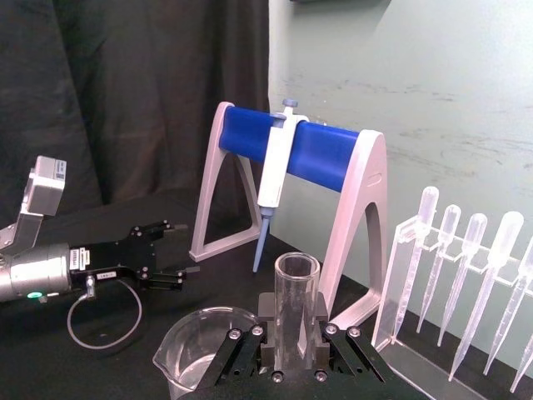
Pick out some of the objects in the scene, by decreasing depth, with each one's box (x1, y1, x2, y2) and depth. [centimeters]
blue and white pipette stand: [189, 101, 387, 329]; 41.6 cm
white pipette: [252, 99, 309, 273]; 40.3 cm
clear acrylic rack: [372, 216, 533, 400]; 37.4 cm
white pipette: [391, 187, 439, 344]; 32.0 cm
white pipette: [416, 204, 461, 332]; 31.4 cm
clear glass beaker: [153, 307, 257, 400]; 30.6 cm
white pipette: [437, 213, 487, 347]; 29.4 cm
white pipette: [449, 212, 524, 381]; 27.1 cm

